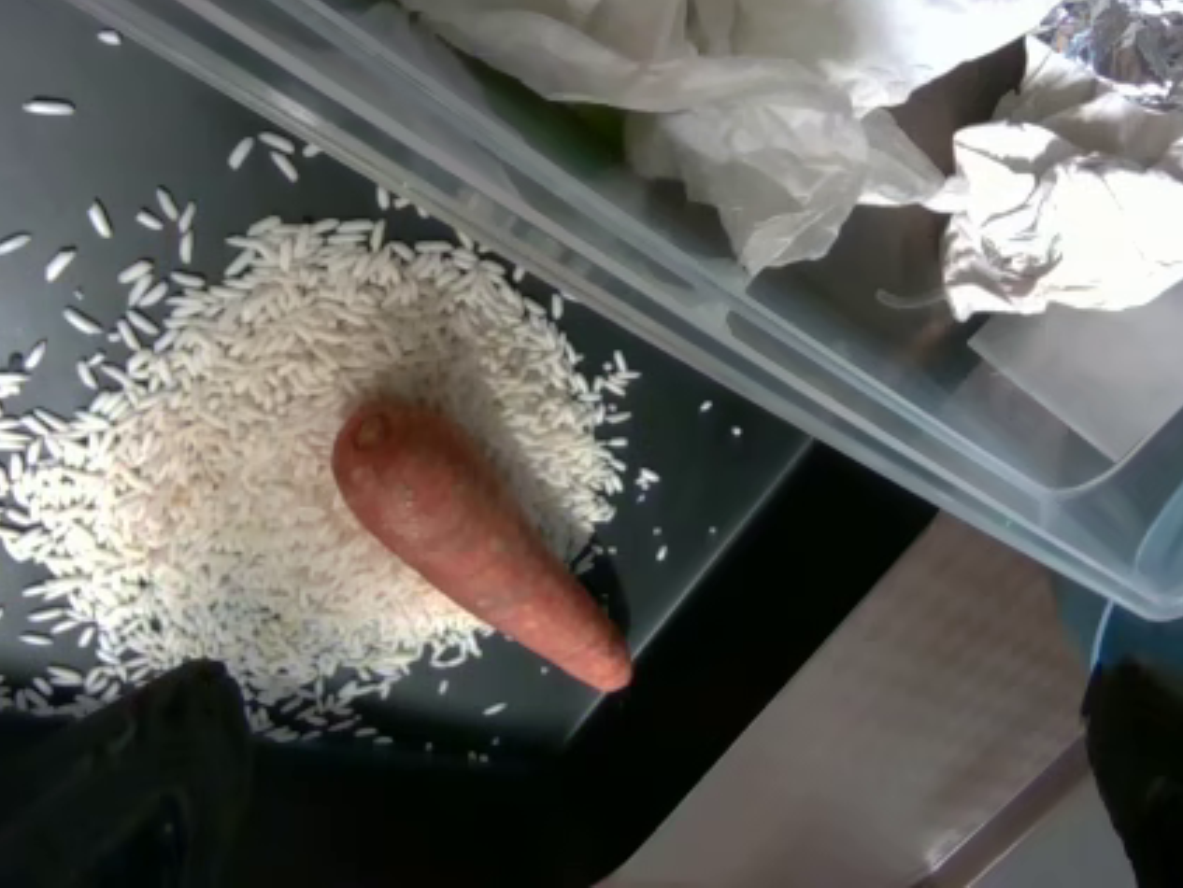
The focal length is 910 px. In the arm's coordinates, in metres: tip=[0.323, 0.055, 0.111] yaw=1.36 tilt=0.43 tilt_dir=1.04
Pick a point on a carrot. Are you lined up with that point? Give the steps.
Carrot: pixel (424, 497)
Spot straight below the gripper: (426, 250)
Gap right in the image ≈ -0.011 m
Gap up in the image ≈ -0.039 m
Image right, in the arm's axes = (cos(yaw), sin(yaw)) = (cos(1.36), sin(1.36)) = (0.209, 0.978)
Image up, in the arm's axes = (-sin(yaw), cos(yaw)) = (-0.978, 0.209)
Move = gap right * image right + gap up * image up = -0.011 * (0.209, 0.978) + (-0.039) * (-0.978, 0.209) = (0.036, -0.019) m
Goal = tip + move = (0.323, 0.055) + (0.036, -0.019) = (0.359, 0.036) m
Distance to move = sqrt(0.036^2 + (-0.019)^2) = 0.041 m
Lined up (within 0.02 m)? 0.041 >= 0.02, so no
